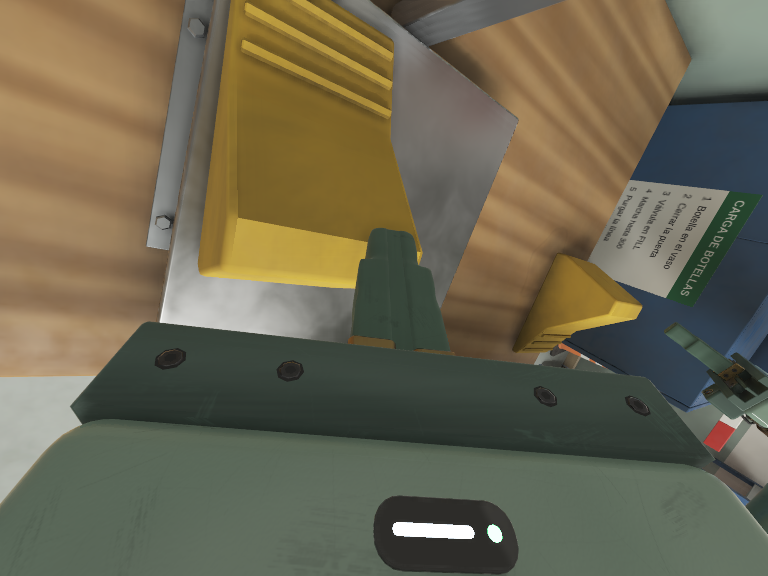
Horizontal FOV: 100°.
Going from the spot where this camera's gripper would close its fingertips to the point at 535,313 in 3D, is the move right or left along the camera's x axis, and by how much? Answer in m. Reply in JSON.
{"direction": "right", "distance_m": 0.272}

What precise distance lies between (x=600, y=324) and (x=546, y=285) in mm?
117

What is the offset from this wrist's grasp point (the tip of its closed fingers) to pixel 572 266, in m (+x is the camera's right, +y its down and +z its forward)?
(0.313, -0.017, 0.386)

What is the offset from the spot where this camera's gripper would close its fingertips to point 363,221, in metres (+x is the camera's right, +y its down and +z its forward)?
(-0.014, -0.018, 0.026)

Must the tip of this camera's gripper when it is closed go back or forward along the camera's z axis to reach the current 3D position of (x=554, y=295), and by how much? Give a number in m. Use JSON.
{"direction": "forward", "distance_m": 0.406}

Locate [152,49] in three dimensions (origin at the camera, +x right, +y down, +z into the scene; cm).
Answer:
(-15.9, -16.3, 22.0)

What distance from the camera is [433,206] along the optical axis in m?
0.335

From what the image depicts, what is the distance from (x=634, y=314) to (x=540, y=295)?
146 millimetres

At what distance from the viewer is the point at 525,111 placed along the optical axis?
40.5 centimetres

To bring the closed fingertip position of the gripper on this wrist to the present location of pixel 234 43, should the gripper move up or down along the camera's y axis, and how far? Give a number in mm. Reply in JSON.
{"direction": "up", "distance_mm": 116}

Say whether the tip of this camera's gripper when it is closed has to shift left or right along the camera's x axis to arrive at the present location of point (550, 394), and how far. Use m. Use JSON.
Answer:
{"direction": "right", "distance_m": 0.031}

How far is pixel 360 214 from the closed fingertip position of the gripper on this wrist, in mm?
38

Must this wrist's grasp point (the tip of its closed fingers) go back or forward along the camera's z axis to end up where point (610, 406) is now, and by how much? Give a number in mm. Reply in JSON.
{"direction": "back", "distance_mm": 86}

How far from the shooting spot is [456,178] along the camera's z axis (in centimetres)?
33.5

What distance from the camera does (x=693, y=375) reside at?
1.889 ft

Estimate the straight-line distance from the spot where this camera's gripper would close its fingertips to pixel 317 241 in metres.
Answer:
0.036

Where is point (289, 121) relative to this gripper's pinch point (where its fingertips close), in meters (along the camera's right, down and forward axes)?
(-0.056, -0.075, 0.030)

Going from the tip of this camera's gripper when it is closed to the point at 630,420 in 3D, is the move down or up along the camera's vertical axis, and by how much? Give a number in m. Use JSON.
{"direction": "down", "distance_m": 0.045}

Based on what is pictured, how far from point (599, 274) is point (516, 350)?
0.636 feet

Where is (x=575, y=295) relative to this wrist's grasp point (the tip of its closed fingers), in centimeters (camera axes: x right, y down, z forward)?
(31.3, 3.1, 37.8)
